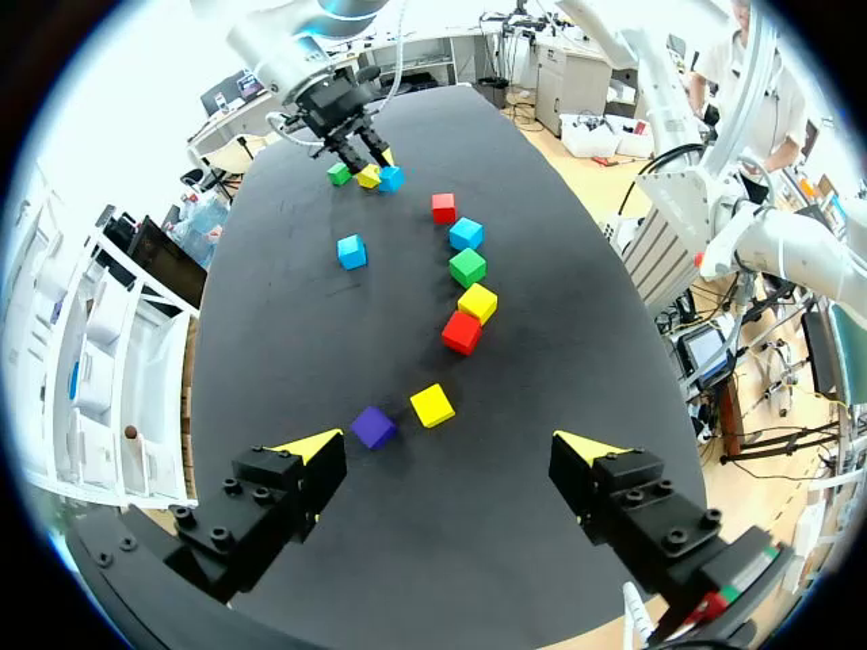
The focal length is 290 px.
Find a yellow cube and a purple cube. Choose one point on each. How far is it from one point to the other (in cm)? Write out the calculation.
Yellow cube: at (431, 405), depth ≈ 25.8 cm
Purple cube: at (371, 425), depth ≈ 25.4 cm
Difference in the image plane ≈ 6.1 cm
Depth difference = 25.8 − 25.4 = 0.4 cm
Straight-line distance = √(difference in the image plane² + depth difference²) = √(6.1² + 0.4²) = 6.1 cm
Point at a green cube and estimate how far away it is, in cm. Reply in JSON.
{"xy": [468, 267], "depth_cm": 31.2}
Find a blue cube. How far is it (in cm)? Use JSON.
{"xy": [468, 233], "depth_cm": 33.0}
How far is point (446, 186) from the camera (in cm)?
41.4
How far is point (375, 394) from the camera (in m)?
0.29
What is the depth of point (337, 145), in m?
0.32
